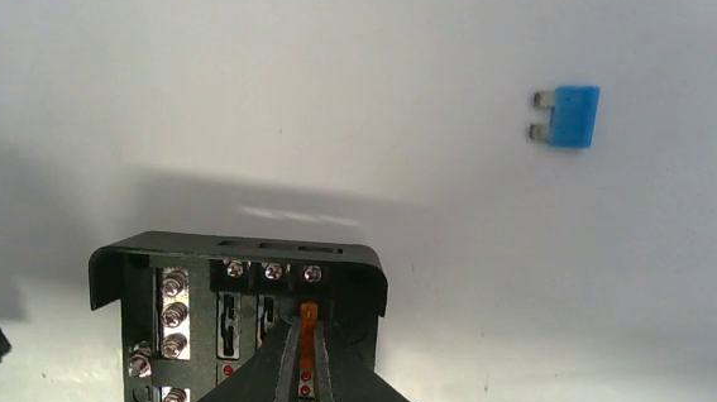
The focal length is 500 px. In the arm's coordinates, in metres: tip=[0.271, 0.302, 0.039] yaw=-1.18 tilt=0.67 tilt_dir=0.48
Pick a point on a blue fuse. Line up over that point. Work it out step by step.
Blue fuse: pixel (572, 103)
Where the gripper would land: (306, 303)
Offset right in the picture ≈ 0.084 m
Offset up in the picture ≈ 0.067 m
Picture right, in the arm's axes = (cos(yaw), sin(yaw)) = (cos(-1.18), sin(-1.18)) = (0.381, -0.925)
Picture up, in the arm's axes = (-sin(yaw), cos(yaw)) = (0.925, 0.381)
Move = offset right × picture right + offset up × picture up = 0.084 × (0.381, -0.925) + 0.067 × (0.925, 0.381) = (0.094, -0.052) m
Target = tip + move = (0.271, 0.302) + (0.094, -0.052) = (0.365, 0.250) m
Distance to move = √(0.094² + (-0.052)²) = 0.107 m
Lined up already (within 0.02 m)? 0.107 ≥ 0.02, so no
